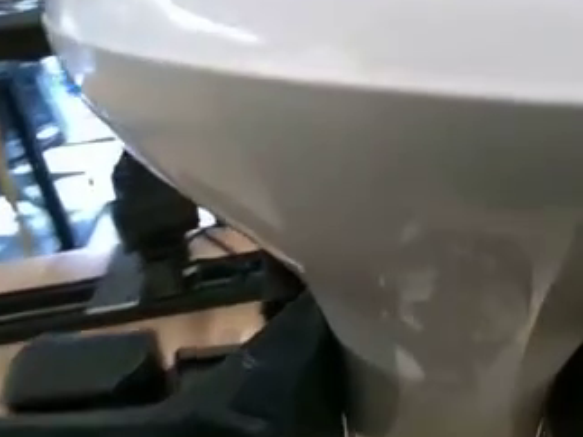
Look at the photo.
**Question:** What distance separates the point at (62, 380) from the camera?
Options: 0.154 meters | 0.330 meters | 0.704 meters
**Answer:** 0.154 meters

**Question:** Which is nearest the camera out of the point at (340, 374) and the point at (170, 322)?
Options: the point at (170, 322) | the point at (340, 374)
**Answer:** the point at (340, 374)

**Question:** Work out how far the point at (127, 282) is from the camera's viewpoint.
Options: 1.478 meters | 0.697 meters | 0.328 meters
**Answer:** 0.697 meters

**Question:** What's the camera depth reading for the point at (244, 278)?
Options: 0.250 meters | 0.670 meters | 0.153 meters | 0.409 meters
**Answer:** 0.670 meters

